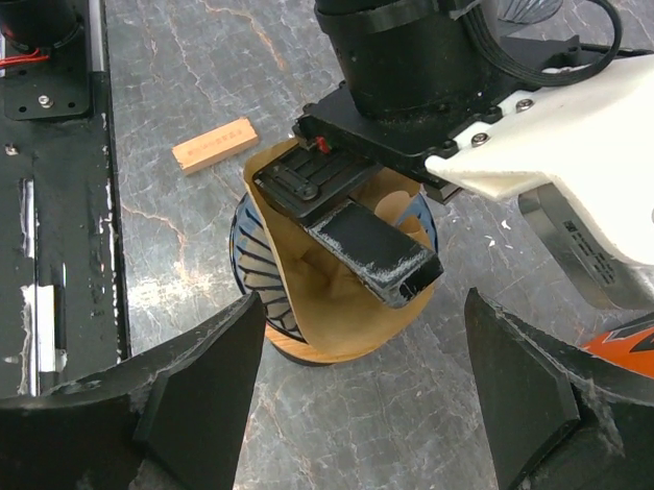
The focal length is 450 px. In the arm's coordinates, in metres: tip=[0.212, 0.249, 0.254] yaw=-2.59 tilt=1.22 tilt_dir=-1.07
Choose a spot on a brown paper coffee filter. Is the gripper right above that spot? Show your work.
Brown paper coffee filter: at (357, 313)
Where the gripper would land: (364, 302)
Offset right in the image: about 0.005 m
Offset up in the image: about 0.008 m (measured in the arm's xy plane; from this camera angle, the point appears below the landing spot)
Image right, in the arm's axes = (cos(yaw), sin(yaw)) = (cos(-2.59), sin(-2.59)) = (-0.852, -0.524)
Image up, in the arm's axes = (-sin(yaw), cos(yaw)) = (0.524, -0.852)
Move = offset right * image right + offset up * image up = 0.005 * (-0.852, -0.524) + 0.008 * (0.524, -0.852) = (0.000, -0.009) m
Target = tip + move = (0.212, 0.249) + (0.000, -0.009) = (0.212, 0.240) m
Length of the move = sqrt(0.000^2 + (-0.009)^2) = 0.009 m
Lined up (within 0.02 m)? 0.009 < 0.02, so yes
